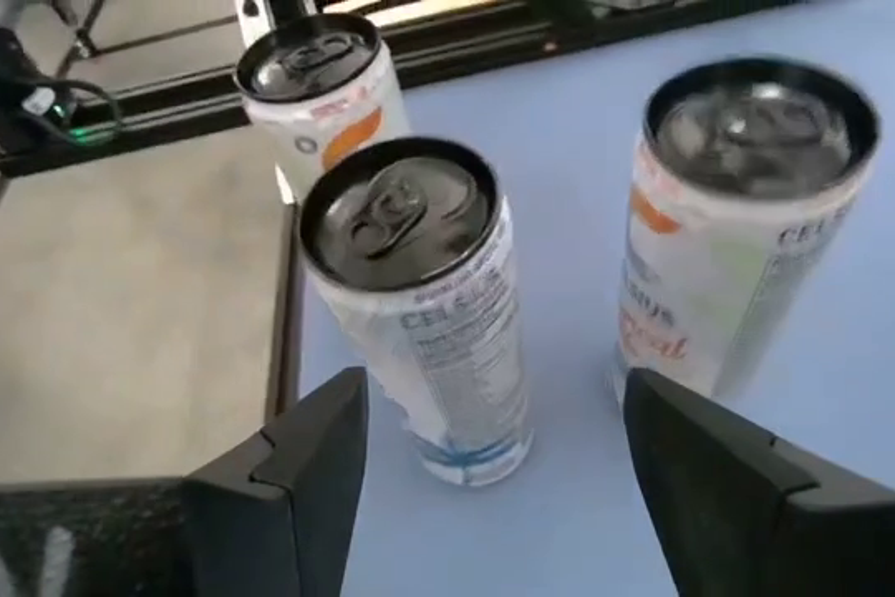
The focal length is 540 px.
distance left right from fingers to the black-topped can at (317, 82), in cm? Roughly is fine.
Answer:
left 6 cm
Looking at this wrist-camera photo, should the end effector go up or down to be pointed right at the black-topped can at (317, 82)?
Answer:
up
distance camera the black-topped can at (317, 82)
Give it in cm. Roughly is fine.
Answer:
19 cm
